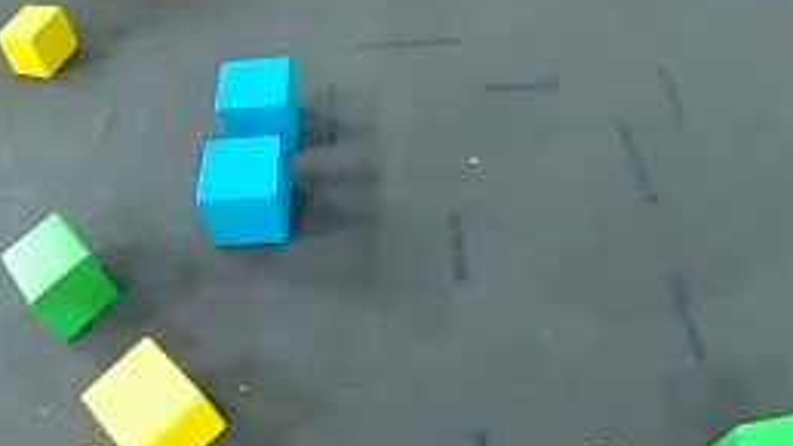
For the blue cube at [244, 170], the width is 3 cm.
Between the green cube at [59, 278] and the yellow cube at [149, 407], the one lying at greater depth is the green cube.
